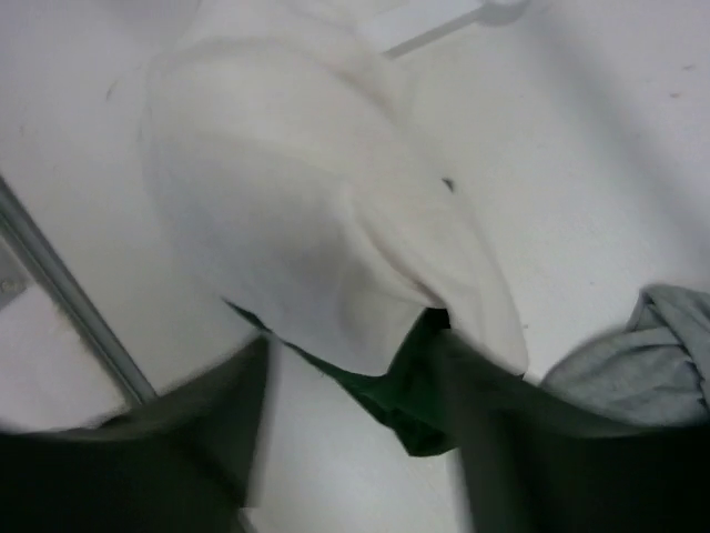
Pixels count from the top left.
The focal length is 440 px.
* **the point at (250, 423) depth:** 10.8 centimeters
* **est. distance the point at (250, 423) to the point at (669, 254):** 36.7 centimeters
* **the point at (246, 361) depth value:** 11.3 centimeters
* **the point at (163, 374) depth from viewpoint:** 34.6 centimeters
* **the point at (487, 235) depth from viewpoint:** 34.9 centimeters
